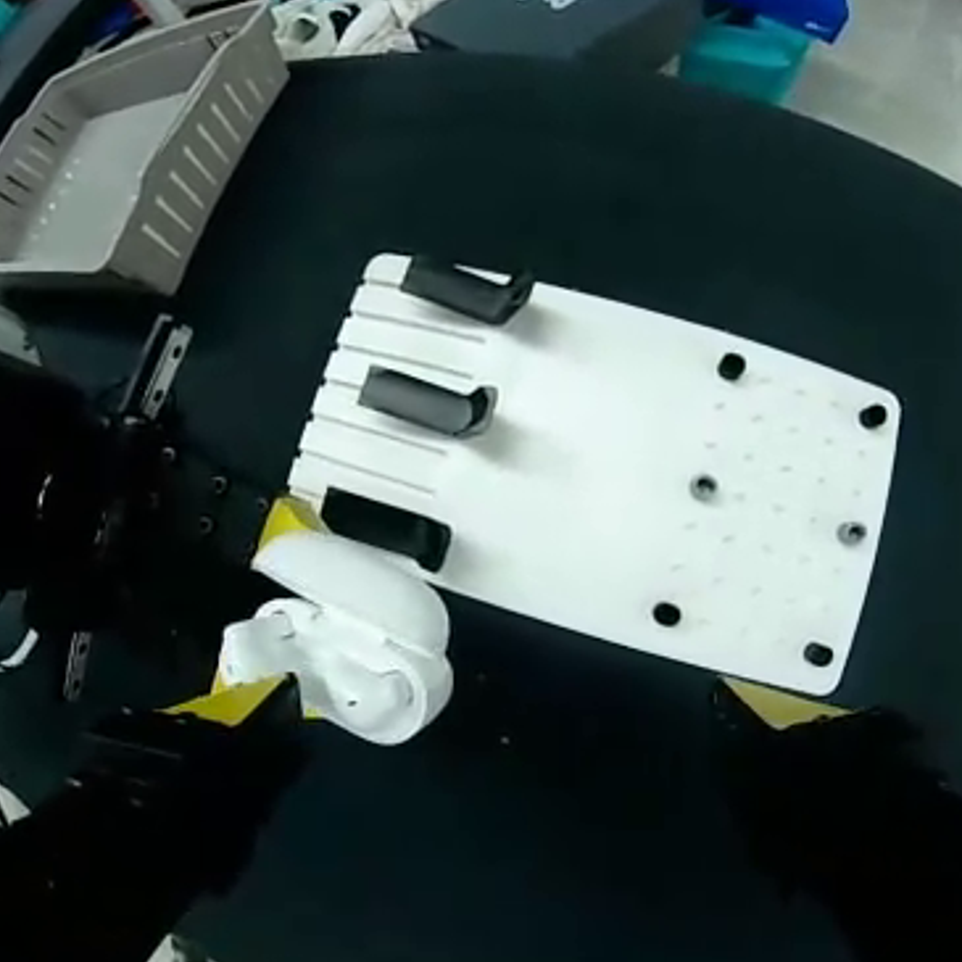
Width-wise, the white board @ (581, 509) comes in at 15.8 centimetres.
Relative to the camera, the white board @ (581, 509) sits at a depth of 25.6 centimetres.
